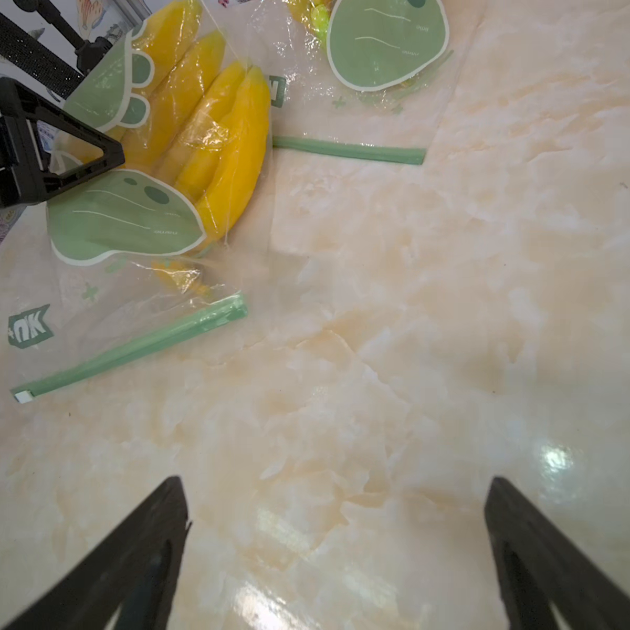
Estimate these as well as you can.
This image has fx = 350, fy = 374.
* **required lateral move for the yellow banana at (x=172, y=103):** left
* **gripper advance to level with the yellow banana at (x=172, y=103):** 0.259 m
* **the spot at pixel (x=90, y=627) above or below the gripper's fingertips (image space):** below
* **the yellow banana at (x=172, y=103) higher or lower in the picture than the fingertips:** higher
